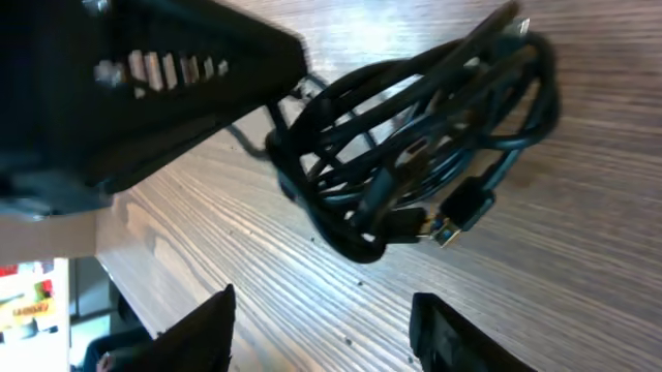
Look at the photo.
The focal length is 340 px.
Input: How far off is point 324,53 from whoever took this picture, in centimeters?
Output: Estimated at 24.2 cm.
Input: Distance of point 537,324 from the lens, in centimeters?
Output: It's about 16.0 cm away.
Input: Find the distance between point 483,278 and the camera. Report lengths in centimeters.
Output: Close to 17.5 cm.
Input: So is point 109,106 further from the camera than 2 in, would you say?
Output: Yes
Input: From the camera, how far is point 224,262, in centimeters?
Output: Depth: 35.5 cm.
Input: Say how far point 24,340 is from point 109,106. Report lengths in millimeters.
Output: Roughly 2346 mm in a straight line.
